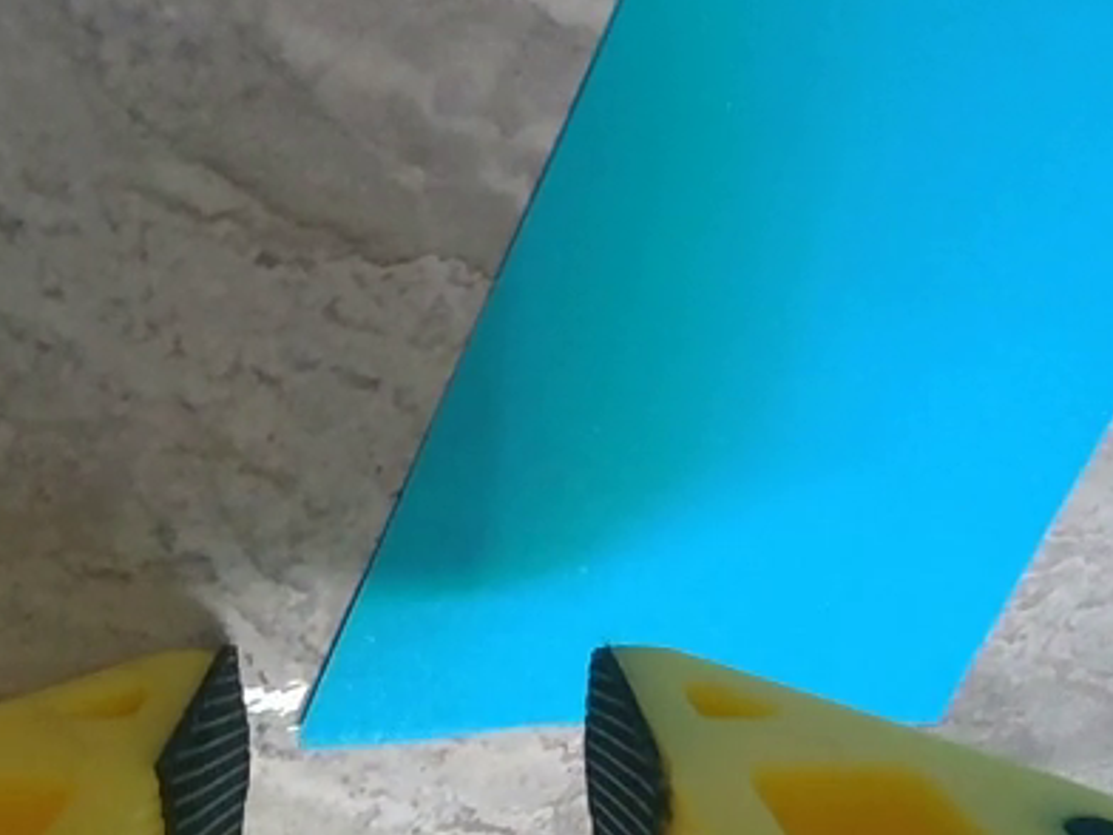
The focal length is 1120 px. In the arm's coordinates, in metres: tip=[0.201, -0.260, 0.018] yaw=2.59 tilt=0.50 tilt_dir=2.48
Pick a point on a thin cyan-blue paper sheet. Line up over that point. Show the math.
Thin cyan-blue paper sheet: pixel (938, 97)
Where the gripper would land: (377, 647)
Error right in the image ≈ 0.055 m
Error up in the image ≈ 0.043 m
Image right, in the arm's axes = (cos(yaw), sin(yaw)) = (cos(2.59), sin(2.59)) = (-0.852, 0.524)
Image up, in the arm's axes = (-sin(yaw), cos(yaw)) = (-0.524, -0.852)
Move = error right × image right + error up × image up = 0.055 × (-0.852, 0.524) + 0.043 × (-0.524, -0.852) = (-0.069, -0.008) m
Target = tip + move = (0.201, -0.260) + (-0.069, -0.008) = (0.132, -0.268) m
Length of the move = √((-0.069)² + (-0.008)²) = 0.069 m
Lined up to begin with (within 0.02 m)? 0.069 ≥ 0.02, so no
